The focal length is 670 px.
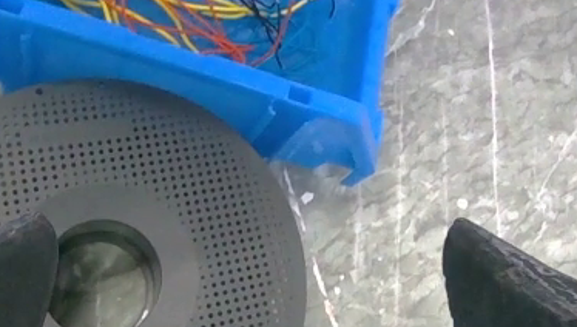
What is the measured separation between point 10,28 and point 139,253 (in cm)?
13.3

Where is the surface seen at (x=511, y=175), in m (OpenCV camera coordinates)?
(0.159, 0.008, 0.478)

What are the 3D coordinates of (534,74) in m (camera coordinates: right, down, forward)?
(0.188, -0.068, 0.512)

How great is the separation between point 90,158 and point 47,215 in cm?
3.4

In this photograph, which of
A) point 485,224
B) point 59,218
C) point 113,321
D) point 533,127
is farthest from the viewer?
point 533,127

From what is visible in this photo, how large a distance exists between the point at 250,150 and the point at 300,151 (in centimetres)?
4.9

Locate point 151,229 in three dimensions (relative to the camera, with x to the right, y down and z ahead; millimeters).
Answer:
(-66, 31, 320)

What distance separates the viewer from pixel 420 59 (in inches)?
18.98

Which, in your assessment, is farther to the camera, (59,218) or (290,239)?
(290,239)

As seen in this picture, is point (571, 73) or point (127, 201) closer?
point (127, 201)

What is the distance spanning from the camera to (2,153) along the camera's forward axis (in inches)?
12.10

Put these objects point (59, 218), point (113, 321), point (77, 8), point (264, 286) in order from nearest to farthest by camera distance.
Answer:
point (59, 218) → point (264, 286) → point (113, 321) → point (77, 8)

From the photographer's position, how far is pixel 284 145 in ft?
1.177

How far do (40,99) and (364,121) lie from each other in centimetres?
15.9

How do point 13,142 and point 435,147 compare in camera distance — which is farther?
point 435,147

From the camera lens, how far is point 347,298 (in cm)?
41.3

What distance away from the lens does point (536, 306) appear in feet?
0.317

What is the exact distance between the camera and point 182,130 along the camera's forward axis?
13.35 inches

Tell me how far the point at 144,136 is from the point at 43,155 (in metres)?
0.049

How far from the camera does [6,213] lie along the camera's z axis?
302mm

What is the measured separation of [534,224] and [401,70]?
143 millimetres

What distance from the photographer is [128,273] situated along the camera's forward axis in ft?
1.233

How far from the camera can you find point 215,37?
1.360 feet
